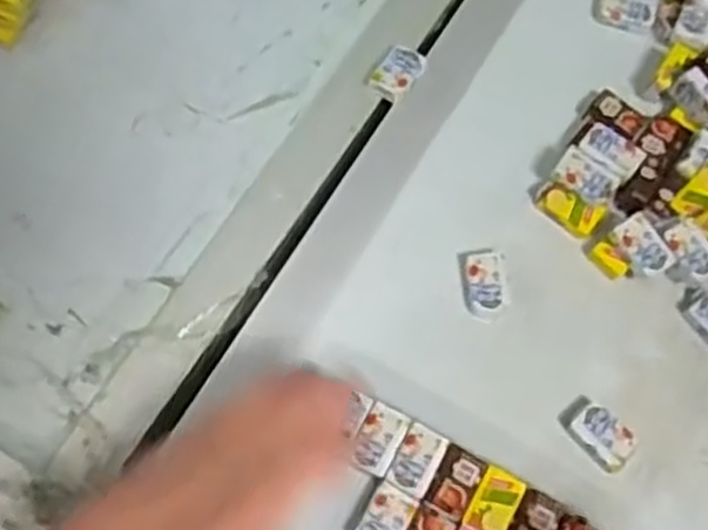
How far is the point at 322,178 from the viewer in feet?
1.293

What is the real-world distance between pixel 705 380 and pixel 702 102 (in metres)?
0.123

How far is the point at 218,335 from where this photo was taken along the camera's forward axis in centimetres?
36.1

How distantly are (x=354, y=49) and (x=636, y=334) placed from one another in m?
0.182

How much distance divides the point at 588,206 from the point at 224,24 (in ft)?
0.613

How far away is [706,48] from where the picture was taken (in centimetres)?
41.8

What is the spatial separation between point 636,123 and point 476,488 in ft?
0.606

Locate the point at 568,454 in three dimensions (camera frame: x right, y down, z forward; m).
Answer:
(0.084, 0.075, 0.352)

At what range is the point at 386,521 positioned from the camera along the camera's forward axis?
333mm

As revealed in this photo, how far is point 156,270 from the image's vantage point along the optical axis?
369 mm

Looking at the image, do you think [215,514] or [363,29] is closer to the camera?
[215,514]

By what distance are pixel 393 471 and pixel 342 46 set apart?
0.659 feet

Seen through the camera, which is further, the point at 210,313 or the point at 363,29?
the point at 363,29

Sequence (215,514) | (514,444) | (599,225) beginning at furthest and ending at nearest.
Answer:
(599,225) → (514,444) → (215,514)

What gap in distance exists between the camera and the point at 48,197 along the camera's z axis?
38.1cm

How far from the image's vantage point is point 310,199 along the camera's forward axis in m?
0.390

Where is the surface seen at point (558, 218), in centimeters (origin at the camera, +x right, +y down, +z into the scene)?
(8.9, -2.0, 38.9)

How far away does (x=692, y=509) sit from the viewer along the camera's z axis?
35.4cm

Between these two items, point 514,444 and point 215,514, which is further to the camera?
point 514,444

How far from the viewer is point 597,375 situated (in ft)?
1.210

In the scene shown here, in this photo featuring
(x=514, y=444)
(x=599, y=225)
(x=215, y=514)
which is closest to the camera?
(x=215, y=514)

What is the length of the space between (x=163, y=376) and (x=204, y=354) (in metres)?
0.018

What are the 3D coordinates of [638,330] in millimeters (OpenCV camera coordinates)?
(120, 28, 379)
